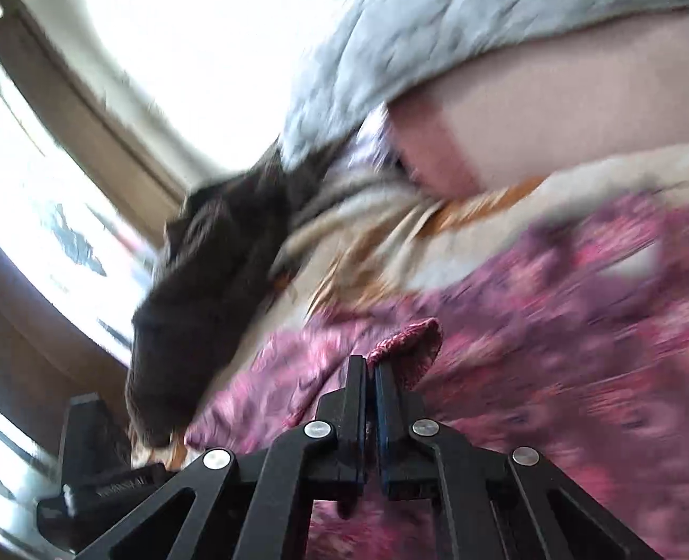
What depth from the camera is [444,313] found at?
24.1 cm

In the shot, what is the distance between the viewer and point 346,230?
42.8 cm

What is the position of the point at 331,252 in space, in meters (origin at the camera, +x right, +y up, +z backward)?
(-0.017, 0.035, -0.423)

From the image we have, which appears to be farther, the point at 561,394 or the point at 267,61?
the point at 267,61

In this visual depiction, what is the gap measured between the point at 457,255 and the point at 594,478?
223mm

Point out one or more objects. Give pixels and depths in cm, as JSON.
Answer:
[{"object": "garment", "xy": [623, 339], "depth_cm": 13.3}, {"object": "dark brown furry throw", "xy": [199, 287], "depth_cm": 44.5}]

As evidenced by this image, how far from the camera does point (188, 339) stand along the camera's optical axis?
0.417 metres

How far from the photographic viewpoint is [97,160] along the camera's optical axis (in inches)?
31.22

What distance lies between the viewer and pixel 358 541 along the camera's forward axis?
0.156 m

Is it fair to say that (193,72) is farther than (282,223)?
Yes

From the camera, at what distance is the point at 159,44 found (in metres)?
0.663

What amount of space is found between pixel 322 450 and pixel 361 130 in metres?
0.508

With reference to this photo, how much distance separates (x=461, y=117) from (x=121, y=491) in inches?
16.96

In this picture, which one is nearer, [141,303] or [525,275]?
[525,275]

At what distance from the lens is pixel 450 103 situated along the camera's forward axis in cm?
30.5

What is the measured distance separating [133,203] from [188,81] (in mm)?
416

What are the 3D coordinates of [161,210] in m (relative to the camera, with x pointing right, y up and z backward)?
(-0.600, 0.226, -0.936)

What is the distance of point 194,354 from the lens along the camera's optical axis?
16.41 inches
